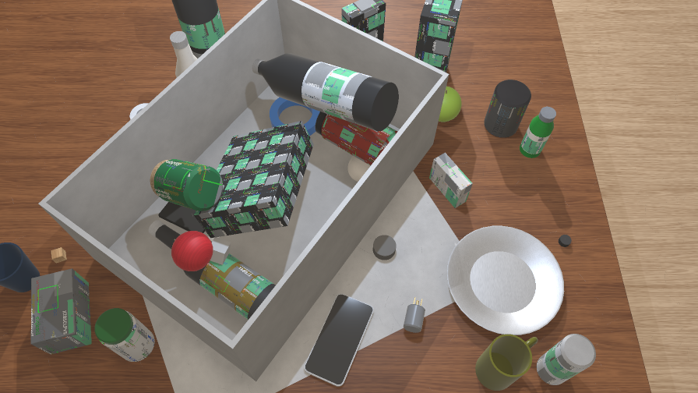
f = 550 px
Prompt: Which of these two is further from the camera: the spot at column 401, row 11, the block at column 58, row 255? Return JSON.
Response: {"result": "spot at column 401, row 11"}

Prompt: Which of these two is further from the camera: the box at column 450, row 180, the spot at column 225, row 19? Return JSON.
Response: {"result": "spot at column 225, row 19"}

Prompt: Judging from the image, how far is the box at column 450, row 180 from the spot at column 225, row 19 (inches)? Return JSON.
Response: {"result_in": 28.3}

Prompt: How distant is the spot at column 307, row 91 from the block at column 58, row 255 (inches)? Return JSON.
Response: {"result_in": 22.1}

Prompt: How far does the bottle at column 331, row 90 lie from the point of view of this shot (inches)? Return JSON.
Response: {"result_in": 38.5}

